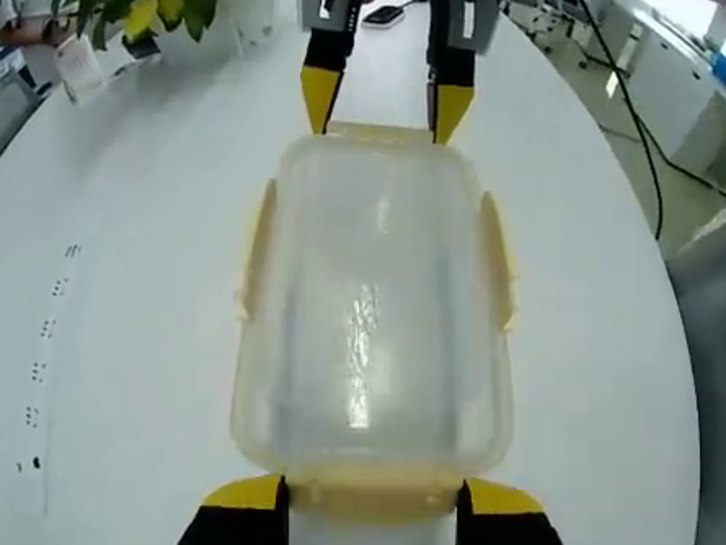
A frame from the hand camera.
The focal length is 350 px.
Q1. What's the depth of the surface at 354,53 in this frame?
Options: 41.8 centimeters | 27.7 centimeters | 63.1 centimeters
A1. 41.8 centimeters

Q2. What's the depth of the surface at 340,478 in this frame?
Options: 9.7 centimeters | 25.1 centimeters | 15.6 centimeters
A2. 9.7 centimeters

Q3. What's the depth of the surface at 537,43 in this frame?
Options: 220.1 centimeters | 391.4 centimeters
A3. 220.1 centimeters

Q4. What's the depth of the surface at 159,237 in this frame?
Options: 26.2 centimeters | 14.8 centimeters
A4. 26.2 centimeters

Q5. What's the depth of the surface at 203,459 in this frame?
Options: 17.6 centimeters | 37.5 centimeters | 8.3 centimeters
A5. 17.6 centimeters

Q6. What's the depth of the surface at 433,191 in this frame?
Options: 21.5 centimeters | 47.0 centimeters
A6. 21.5 centimeters

